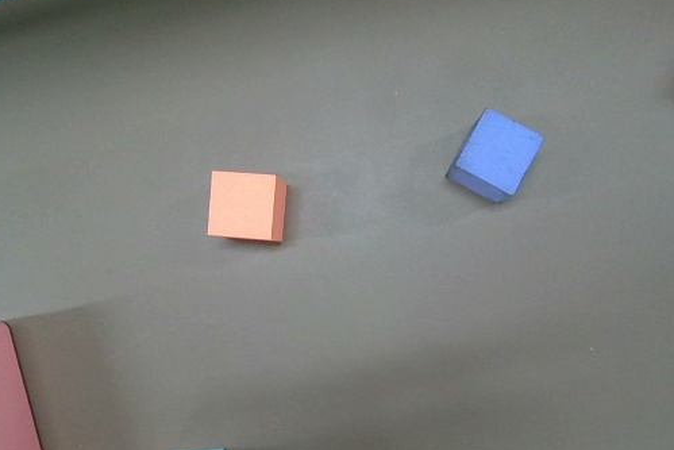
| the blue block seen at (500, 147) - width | 6.0 centimetres |
